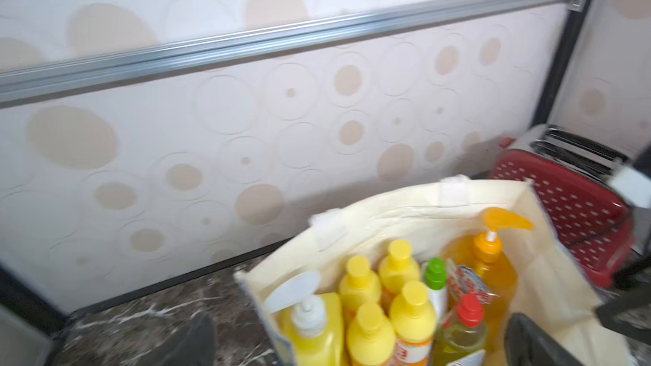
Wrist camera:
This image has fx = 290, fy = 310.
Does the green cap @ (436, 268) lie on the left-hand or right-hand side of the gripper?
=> Right.
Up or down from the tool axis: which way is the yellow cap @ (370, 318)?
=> Down.
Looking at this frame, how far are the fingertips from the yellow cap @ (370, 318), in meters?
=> Roughly 0.219 m.
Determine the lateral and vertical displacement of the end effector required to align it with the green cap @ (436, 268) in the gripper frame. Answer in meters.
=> 0.101 m to the right and 0.197 m down.
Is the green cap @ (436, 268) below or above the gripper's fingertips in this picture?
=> Above.
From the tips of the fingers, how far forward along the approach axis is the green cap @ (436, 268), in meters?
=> Roughly 0.218 m.
